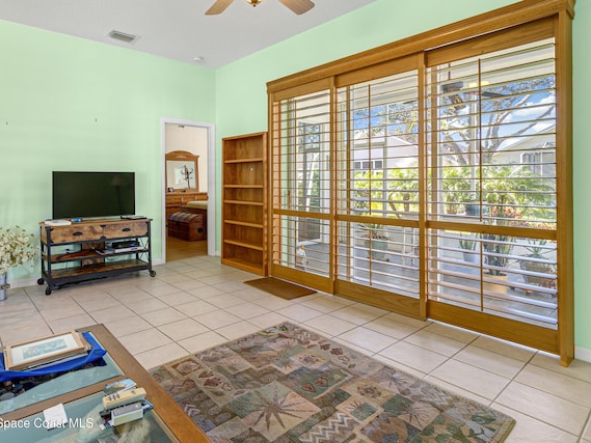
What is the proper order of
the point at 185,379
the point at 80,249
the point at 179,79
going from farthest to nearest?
the point at 179,79 → the point at 80,249 → the point at 185,379

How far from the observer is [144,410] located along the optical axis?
4.57ft

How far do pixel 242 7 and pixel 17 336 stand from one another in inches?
149

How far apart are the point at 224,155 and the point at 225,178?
36 centimetres

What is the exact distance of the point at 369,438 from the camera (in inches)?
74.7

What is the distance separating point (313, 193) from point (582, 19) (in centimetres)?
291

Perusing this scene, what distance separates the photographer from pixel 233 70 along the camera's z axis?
593 cm

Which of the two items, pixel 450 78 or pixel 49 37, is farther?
pixel 49 37

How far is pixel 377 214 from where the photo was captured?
392cm

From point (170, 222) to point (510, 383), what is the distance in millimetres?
7627

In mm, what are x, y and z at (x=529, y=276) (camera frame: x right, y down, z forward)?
(1790, 422, 2971)

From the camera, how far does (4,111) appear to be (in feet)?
14.3

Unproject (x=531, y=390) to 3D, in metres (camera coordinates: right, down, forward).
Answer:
(1.44, 1.03, 2.36)

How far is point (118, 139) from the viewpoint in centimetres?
530

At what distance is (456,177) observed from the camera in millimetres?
3177

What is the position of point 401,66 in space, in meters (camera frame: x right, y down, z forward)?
(0.98, -1.44, 3.57)

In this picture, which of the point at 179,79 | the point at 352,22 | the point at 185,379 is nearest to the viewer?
the point at 185,379

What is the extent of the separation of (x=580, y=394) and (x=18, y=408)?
9.52 feet

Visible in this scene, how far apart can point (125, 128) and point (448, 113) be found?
427 centimetres

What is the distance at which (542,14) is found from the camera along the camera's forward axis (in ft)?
8.84

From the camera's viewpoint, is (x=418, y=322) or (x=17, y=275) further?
(x=17, y=275)

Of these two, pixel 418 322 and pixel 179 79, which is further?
pixel 179 79

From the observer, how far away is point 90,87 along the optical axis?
197 inches
